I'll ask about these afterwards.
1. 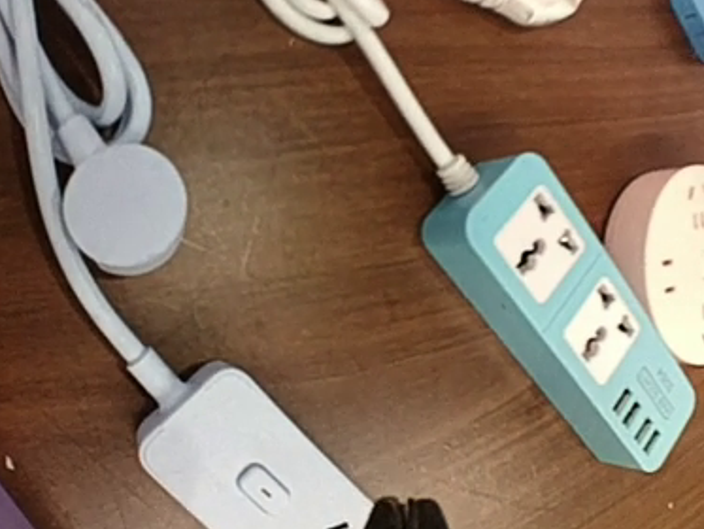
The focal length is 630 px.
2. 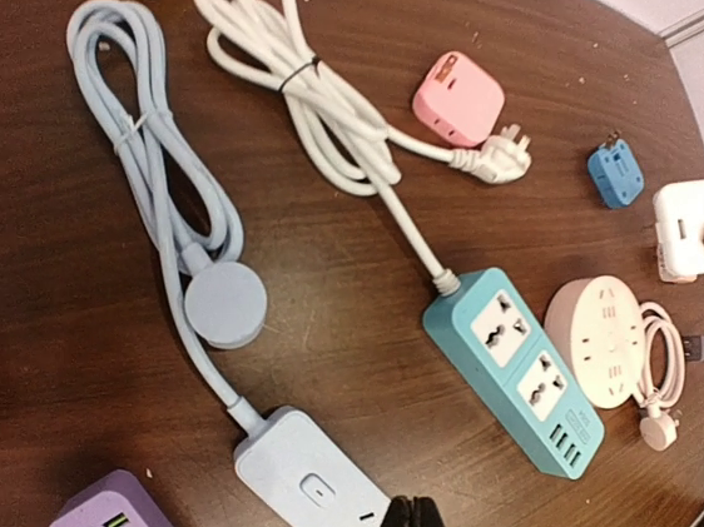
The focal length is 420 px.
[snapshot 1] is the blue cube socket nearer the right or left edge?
Right.
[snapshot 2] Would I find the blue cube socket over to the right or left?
Right.
